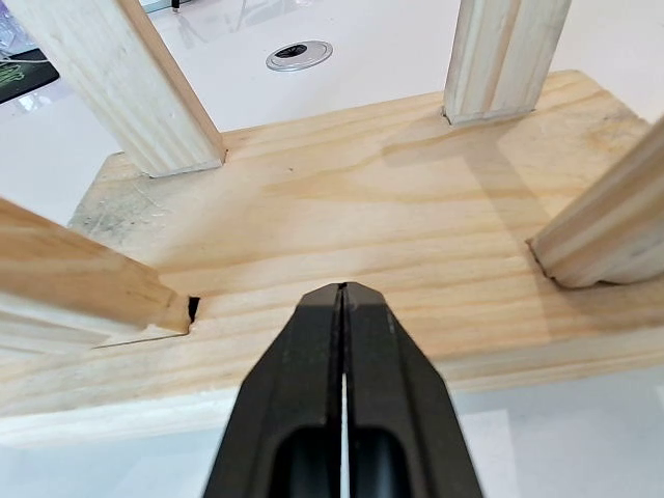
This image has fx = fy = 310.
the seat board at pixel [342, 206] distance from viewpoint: 5 in.
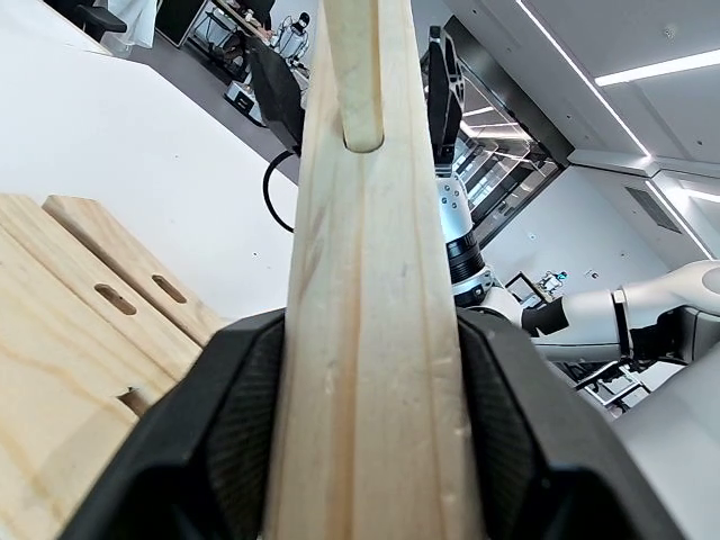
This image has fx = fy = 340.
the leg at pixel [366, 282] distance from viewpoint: 3 in.
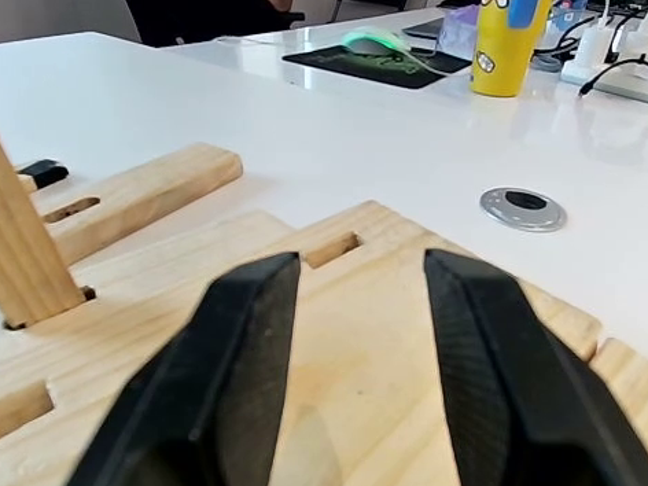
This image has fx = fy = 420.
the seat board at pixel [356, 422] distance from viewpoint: 5 in.
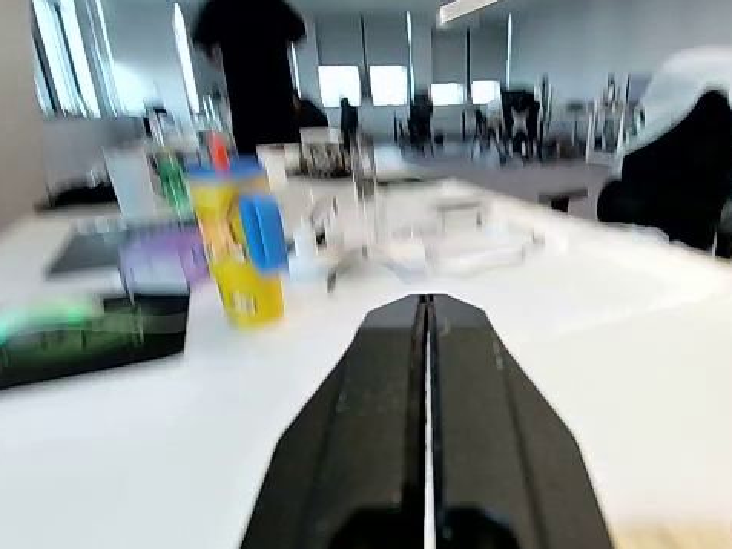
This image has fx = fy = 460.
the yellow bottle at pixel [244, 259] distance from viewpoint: 22 in.
